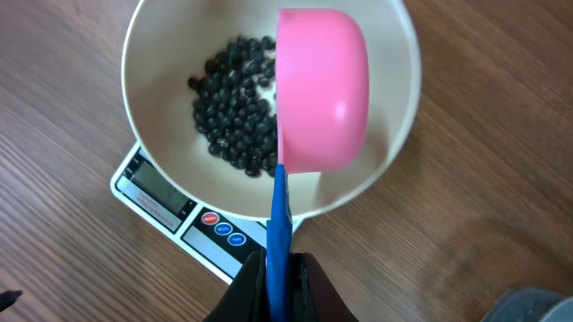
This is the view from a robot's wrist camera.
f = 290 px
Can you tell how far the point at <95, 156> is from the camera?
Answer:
26.7 centimeters.
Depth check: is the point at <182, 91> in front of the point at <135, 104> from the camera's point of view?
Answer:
no
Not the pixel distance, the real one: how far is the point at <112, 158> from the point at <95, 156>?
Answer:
Roughly 1.6 centimeters.
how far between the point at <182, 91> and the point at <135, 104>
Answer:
Roughly 5.0 centimeters in a straight line.
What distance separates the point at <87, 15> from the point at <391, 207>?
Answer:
Around 33.4 centimeters, point to point.
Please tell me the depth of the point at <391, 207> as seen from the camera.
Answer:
Approximately 26.7 centimeters.
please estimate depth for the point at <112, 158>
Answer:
The point at <112, 158> sits about 26.7 centimeters away.
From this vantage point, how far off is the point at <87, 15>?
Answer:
The point at <87, 15> sits about 26.7 centimeters away.
